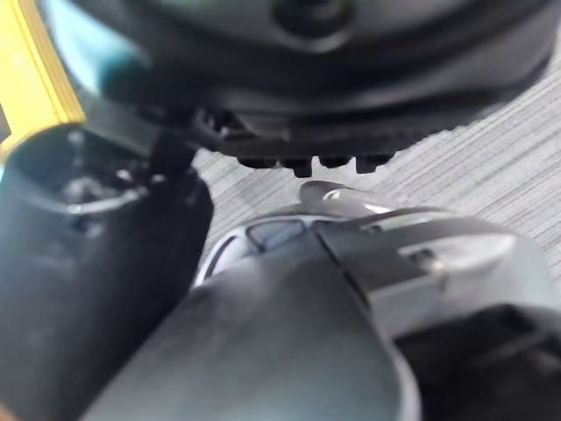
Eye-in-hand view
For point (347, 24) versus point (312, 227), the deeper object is point (312, 227).
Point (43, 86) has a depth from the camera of 46.8 centimetres.
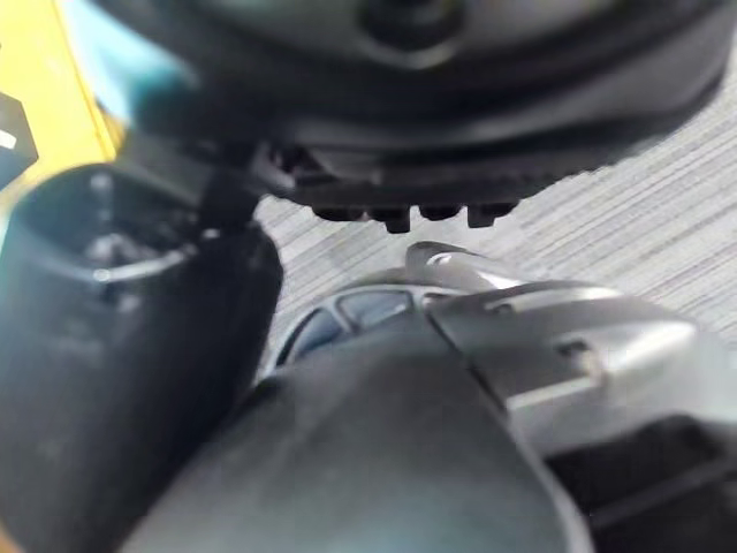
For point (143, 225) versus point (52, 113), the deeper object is point (52, 113).
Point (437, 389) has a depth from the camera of 6.6 centimetres.
